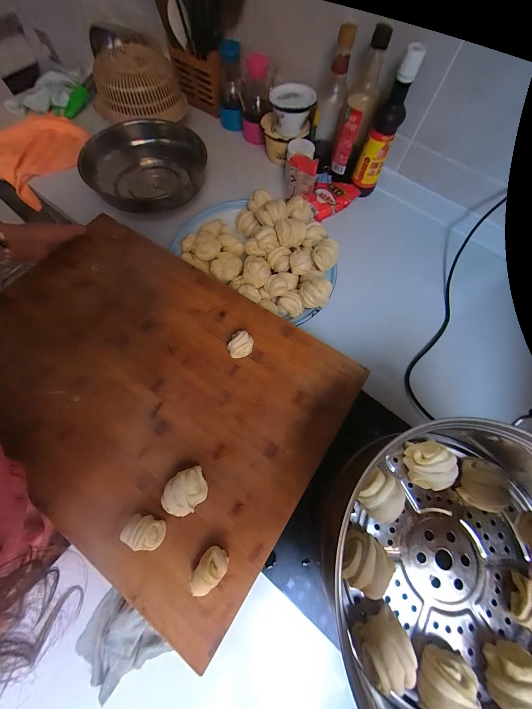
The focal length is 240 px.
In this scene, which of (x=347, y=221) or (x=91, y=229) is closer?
(x=91, y=229)

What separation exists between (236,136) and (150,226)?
352 mm

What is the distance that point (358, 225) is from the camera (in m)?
0.605

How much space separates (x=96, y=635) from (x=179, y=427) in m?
0.285

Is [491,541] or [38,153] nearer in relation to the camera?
[491,541]

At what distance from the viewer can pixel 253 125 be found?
0.598m

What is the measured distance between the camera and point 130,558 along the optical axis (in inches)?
11.30

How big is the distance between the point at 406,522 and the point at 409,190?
71.4 centimetres

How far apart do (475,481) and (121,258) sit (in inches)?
24.18

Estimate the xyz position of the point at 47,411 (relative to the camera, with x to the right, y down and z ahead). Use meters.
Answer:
(-0.318, 0.083, 0.350)

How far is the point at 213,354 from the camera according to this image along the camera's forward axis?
1.261 ft

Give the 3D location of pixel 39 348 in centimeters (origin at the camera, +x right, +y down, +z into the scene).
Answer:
(-36.9, -1.0, 39.2)

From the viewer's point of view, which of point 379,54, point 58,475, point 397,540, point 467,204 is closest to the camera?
point 397,540

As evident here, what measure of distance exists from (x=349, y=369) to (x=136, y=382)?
323mm

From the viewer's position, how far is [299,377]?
0.368 m

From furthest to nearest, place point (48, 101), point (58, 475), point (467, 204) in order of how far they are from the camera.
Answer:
point (48, 101) > point (467, 204) > point (58, 475)

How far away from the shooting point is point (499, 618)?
0.772 ft

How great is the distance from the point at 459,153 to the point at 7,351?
0.931 metres

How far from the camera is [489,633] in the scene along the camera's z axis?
0.231 m

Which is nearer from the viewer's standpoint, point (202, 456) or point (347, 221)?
point (202, 456)

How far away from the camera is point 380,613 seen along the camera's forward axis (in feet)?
0.744

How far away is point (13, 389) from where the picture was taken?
14.09 inches

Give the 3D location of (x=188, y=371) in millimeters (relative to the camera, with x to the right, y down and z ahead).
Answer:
(-120, 26, 372)
